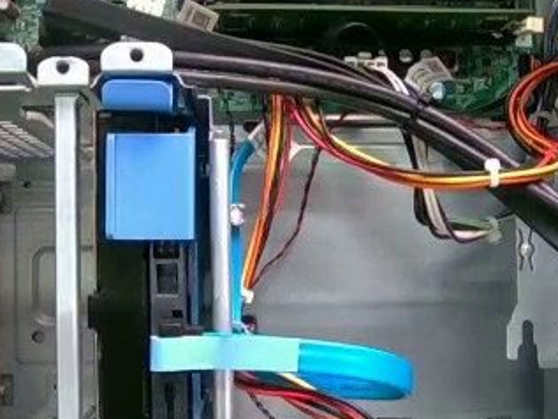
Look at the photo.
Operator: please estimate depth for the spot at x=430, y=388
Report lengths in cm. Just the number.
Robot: 32.8
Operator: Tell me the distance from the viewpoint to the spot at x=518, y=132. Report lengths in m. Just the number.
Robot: 0.281
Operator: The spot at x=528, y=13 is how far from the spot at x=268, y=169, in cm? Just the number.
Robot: 13.1
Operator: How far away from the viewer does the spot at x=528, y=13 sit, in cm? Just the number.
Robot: 29.2
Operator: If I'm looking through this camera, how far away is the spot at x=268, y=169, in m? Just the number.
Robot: 0.253
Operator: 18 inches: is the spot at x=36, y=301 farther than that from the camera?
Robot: No.
